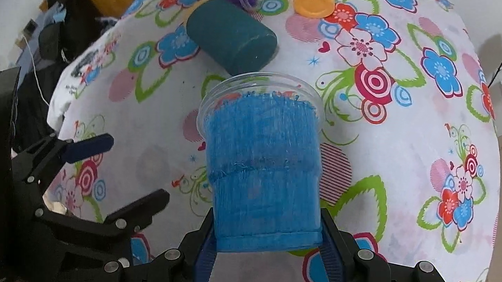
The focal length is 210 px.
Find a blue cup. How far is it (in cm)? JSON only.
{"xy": [259, 122], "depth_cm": 9.2}
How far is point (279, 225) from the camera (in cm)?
8.1
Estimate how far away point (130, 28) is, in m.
0.279
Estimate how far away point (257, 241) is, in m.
0.079
